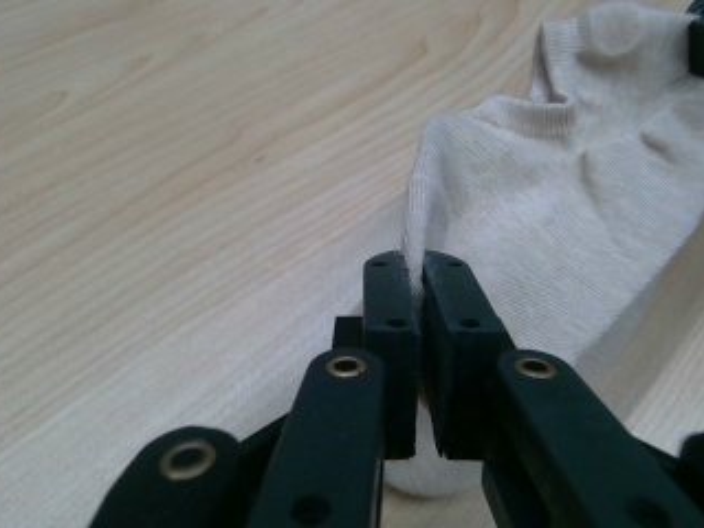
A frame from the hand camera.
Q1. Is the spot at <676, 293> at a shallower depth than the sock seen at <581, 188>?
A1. Nope.

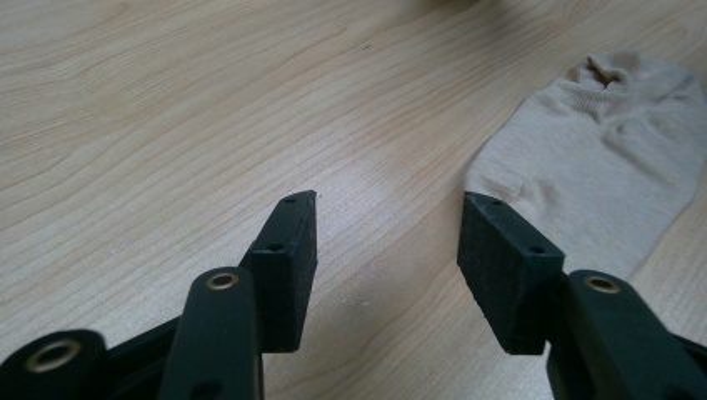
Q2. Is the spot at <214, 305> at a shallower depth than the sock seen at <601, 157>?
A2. Yep.

